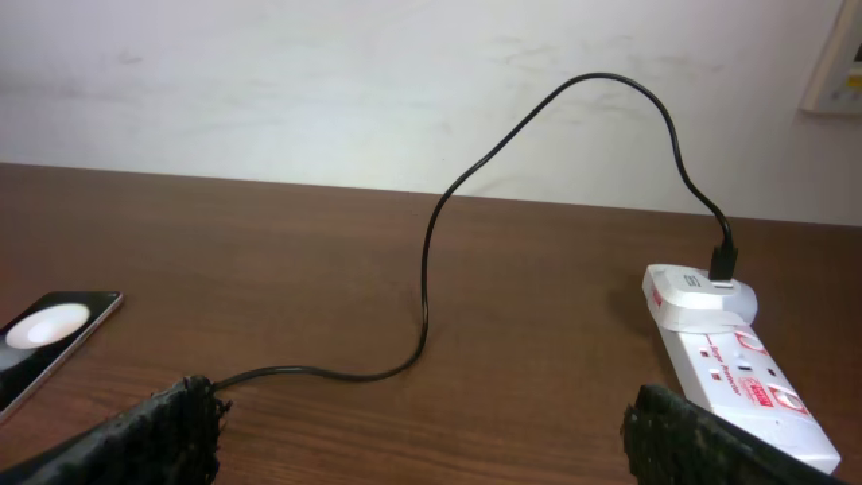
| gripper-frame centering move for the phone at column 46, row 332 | Left 12.5 in, then down 5.8 in |
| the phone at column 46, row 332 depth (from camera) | 14.1 in |
